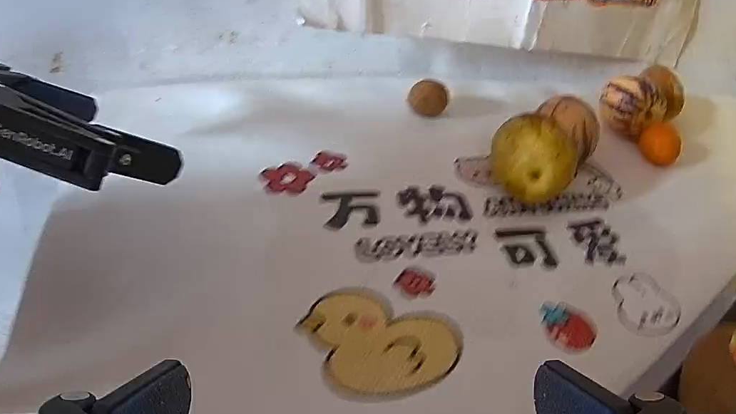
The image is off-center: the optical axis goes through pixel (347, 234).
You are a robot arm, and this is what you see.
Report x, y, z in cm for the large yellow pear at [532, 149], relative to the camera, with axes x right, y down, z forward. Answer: (9.3, -4.7, 27.7)
